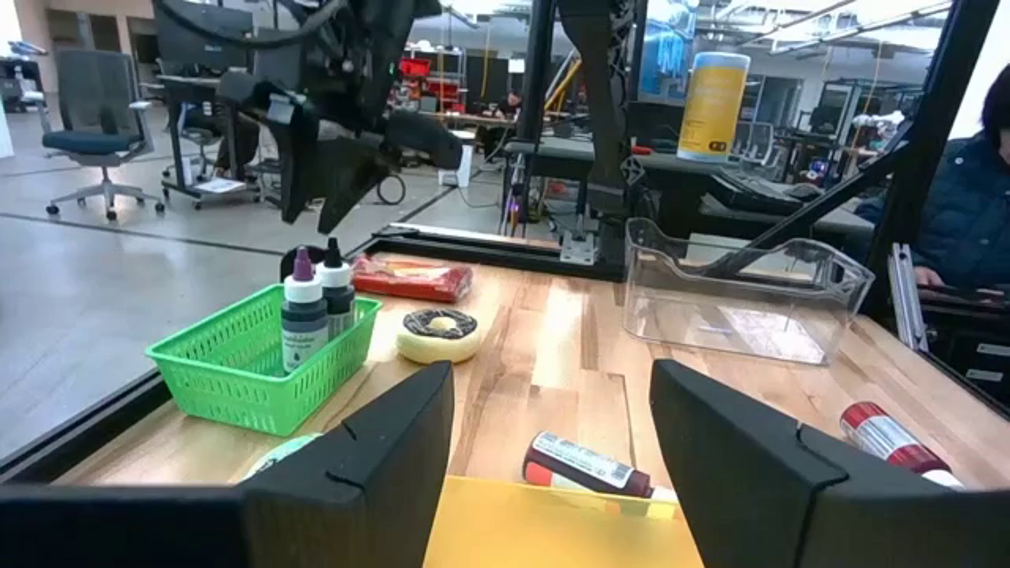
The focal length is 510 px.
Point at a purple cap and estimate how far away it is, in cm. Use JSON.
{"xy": [303, 262], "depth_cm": 38.7}
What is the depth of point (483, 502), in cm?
25.0
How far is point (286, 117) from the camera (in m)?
0.374
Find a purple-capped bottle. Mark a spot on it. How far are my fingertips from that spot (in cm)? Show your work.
Where the fingertips would meet: pixel (557, 378), depth ≈ 11.0 cm
Purple-capped bottle: pixel (303, 310), depth ≈ 38.5 cm
Forward = object depth - fingertip depth = 38.5 - 11.0 = 27.5 cm
Right of the fingertips ≈ -16.5 cm
Down from the fingertips ≈ -0.3 cm
Distance = √(forward² + right² + down²) = √(27.5² + (-16.5)² + (-0.3)²) = 32.1 cm
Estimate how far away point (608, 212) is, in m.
0.722
